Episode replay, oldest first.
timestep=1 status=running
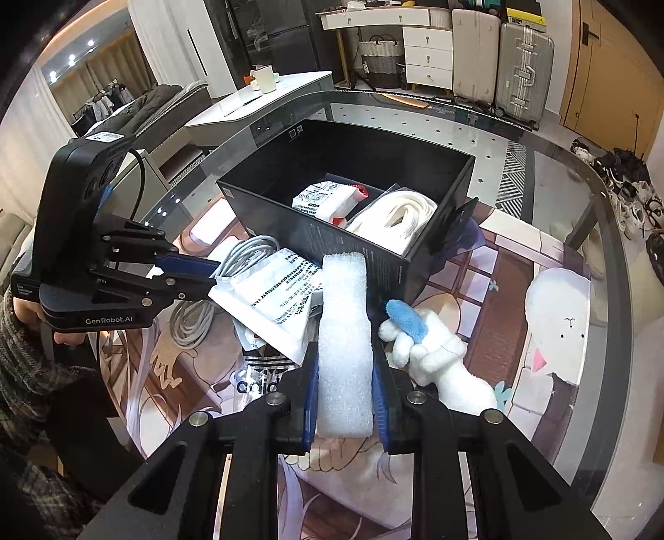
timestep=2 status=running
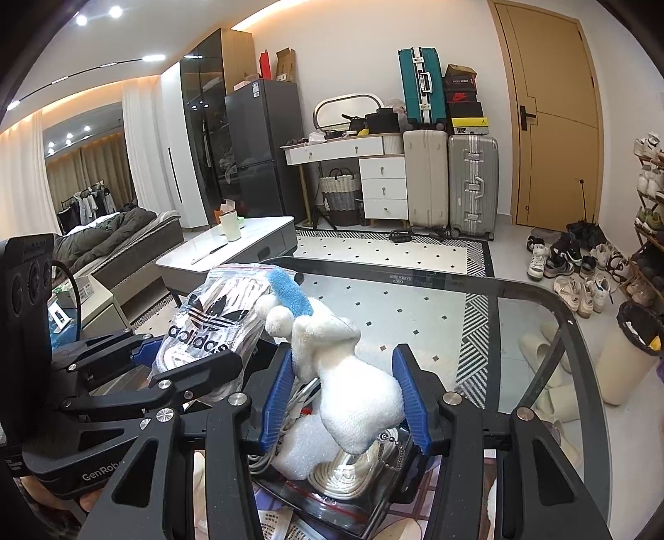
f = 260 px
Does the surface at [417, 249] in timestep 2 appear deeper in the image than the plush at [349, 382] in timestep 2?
yes
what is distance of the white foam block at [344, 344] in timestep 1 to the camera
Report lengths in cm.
10.7
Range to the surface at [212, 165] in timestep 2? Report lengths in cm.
231.7
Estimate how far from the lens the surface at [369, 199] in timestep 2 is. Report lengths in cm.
184.3
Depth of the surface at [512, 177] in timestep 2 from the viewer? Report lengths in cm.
162.4
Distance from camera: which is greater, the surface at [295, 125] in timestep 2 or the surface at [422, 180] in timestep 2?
surface at [295, 125] in timestep 2
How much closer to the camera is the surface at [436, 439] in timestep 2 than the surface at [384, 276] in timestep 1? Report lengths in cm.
8.0
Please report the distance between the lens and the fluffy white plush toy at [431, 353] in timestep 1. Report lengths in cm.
13.6
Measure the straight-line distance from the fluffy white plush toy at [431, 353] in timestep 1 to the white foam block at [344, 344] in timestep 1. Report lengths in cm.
5.9
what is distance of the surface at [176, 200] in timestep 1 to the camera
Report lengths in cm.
35.7
